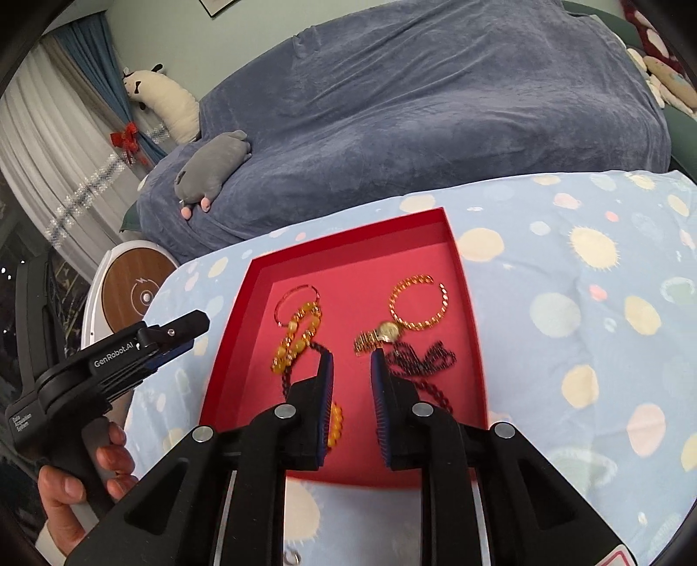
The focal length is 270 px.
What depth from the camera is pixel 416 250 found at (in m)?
0.293

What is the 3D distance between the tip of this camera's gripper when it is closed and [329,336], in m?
0.144

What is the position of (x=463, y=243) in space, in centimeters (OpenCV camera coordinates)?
(12.6, -5.6, 27.8)

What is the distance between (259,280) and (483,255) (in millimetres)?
270

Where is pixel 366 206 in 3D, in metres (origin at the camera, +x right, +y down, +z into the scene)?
(0.025, -0.131, 0.394)

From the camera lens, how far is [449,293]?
244 millimetres

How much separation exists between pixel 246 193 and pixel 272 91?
0.638m

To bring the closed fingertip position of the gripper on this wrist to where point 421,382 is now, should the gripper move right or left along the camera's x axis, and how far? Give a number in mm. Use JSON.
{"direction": "right", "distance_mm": 56}

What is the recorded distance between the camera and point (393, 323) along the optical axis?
243 millimetres

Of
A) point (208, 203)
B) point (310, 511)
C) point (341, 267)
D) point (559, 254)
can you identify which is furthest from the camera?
point (208, 203)

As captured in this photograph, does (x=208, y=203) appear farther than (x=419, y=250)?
Yes

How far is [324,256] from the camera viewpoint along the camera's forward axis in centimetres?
31.7

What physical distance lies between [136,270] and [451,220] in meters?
1.184

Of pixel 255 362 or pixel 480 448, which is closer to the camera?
pixel 480 448

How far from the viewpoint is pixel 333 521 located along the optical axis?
156 millimetres

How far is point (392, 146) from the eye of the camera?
675 mm

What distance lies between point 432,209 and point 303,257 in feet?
0.526

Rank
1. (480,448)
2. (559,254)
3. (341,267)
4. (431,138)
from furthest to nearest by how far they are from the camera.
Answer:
1. (431,138)
2. (341,267)
3. (559,254)
4. (480,448)

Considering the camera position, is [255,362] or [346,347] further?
[255,362]

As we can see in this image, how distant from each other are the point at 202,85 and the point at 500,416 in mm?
1965

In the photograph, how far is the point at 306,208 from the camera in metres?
0.836

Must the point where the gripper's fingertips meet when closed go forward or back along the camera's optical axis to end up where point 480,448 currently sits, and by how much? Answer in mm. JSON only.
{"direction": "back", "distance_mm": 66}

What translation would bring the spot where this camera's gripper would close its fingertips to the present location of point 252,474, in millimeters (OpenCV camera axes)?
(-24, 6, -79)

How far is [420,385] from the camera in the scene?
0.660 feet

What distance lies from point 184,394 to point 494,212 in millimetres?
473

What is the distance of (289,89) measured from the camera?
0.976 m

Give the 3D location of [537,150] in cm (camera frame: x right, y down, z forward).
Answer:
(52.8, -40.3, 54.5)
